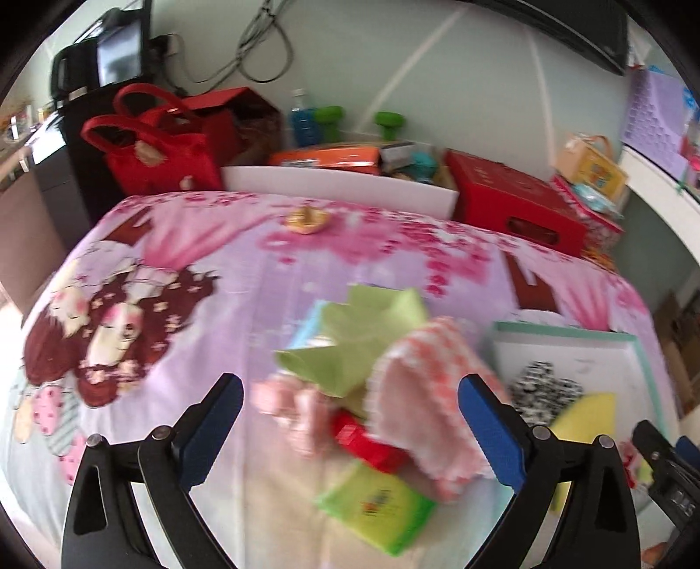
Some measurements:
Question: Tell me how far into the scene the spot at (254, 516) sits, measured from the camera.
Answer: 130 millimetres

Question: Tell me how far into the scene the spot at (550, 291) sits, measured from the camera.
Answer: 303 millimetres

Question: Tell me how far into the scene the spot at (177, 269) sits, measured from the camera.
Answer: 274 millimetres

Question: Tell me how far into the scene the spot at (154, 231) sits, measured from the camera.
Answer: 317 millimetres

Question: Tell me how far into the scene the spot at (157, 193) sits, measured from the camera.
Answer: 436 millimetres

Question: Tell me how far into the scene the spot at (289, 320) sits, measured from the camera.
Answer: 244 millimetres

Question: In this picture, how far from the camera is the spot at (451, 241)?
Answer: 354 millimetres

